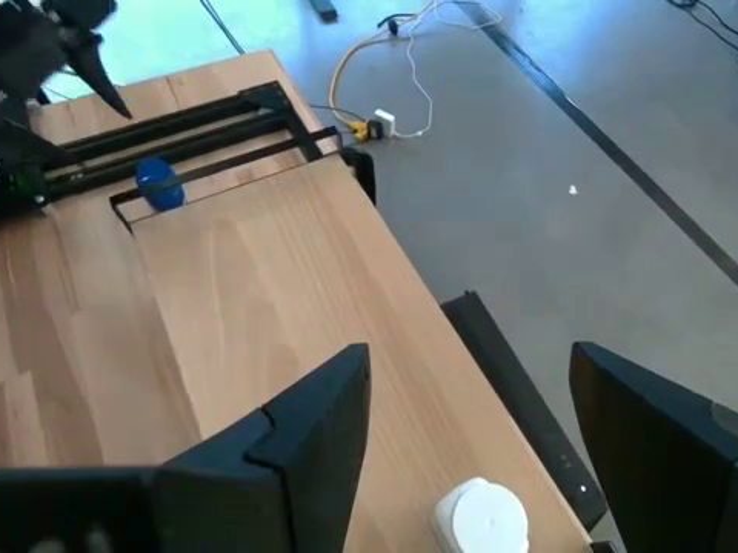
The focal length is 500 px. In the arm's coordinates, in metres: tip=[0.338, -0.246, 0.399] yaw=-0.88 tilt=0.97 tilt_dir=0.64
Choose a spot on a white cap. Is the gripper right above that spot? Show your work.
White cap: pixel (480, 515)
Spot straight below the gripper: (417, 531)
Gap right in the picture ≈ 0.027 m
Gap up in the picture ≈ -0.004 m
Picture right, in the arm's axes = (cos(yaw), sin(yaw)) = (cos(-0.88), sin(-0.88)) = (0.637, -0.771)
Picture up, in the arm's axes = (-sin(yaw), cos(yaw)) = (0.771, 0.637)
Move = gap right × picture right + gap up × picture up = 0.027 × (0.637, -0.771) + (-0.004) × (0.771, 0.637) = (0.014, -0.023) m
New position = tip + move = (0.338, -0.246) + (0.014, -0.023) = (0.352, -0.269) m
Distance to move = √(0.014² + (-0.023)²) = 0.027 m
Lined up (within 0.02 m)? 0.027 ≥ 0.02, so no
